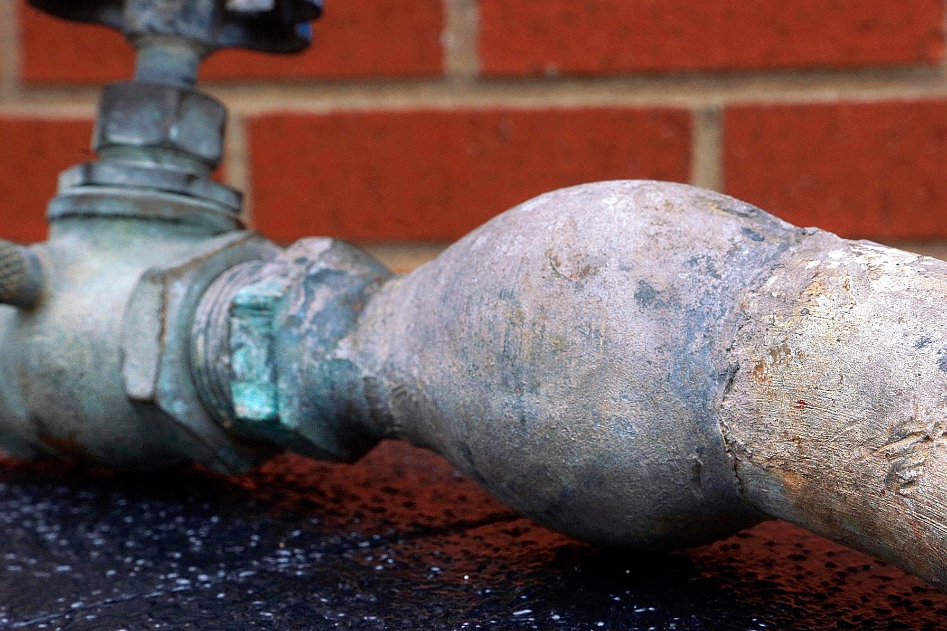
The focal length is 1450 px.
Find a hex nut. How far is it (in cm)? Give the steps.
Position in the image: (160, 119)
Endpoints: (96, 110), (222, 130)
Size in the image = √((222 - 96)² + (130 - 110)²) = 128 px
True size ≈ 2.6 cm
Depth = focal length × true size / size in the image = 1450 × 2.6 / 128 = 29.5 cm
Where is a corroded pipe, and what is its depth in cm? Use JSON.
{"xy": [588, 357], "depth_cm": 21.9}
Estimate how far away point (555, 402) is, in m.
0.221
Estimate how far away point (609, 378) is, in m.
0.218
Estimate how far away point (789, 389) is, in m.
0.210
